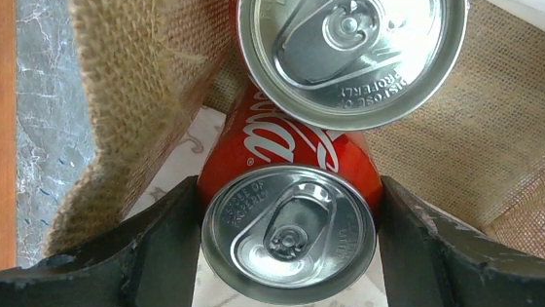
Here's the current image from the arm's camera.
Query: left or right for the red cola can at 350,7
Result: Right
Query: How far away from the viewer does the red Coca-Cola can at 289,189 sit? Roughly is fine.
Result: 4 in
